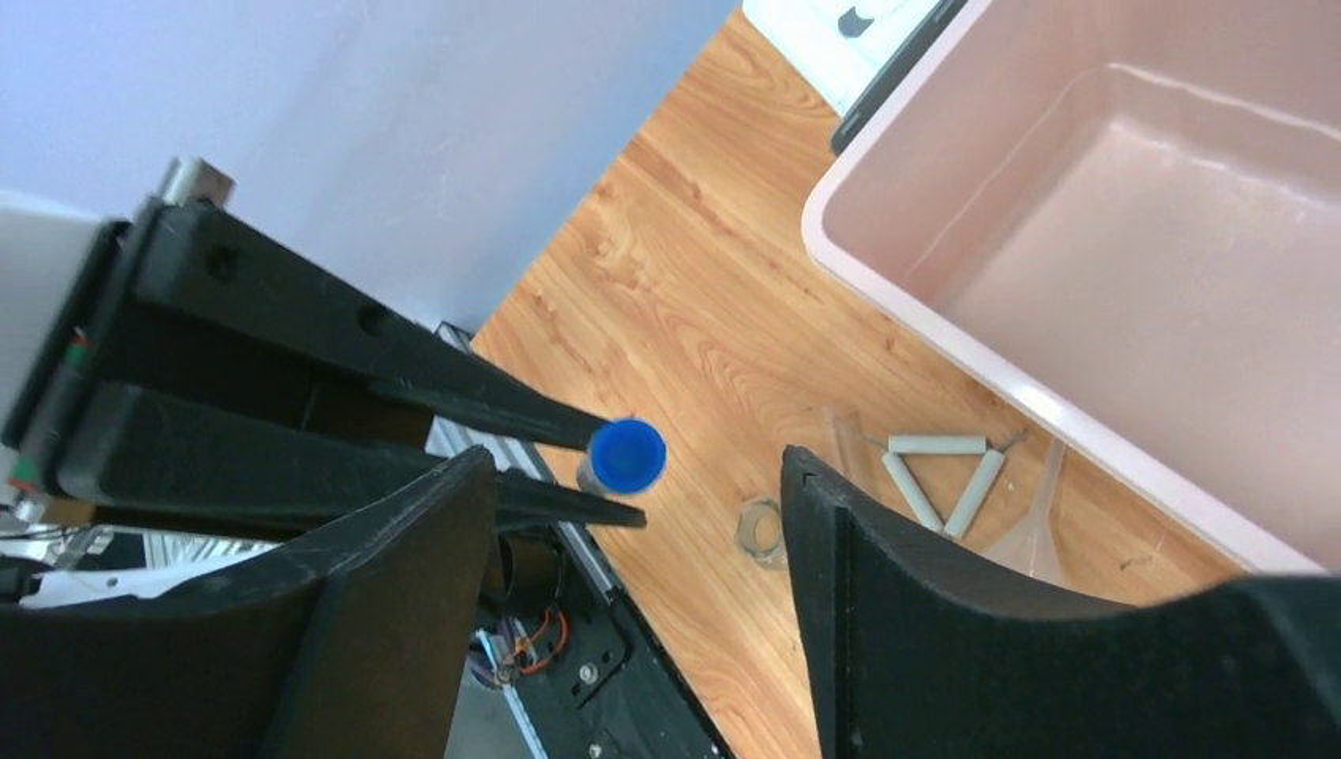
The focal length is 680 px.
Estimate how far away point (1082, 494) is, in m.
0.36
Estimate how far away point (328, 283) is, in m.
0.15
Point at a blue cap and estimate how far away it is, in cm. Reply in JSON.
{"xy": [627, 451], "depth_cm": 11.7}
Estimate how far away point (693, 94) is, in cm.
62.0
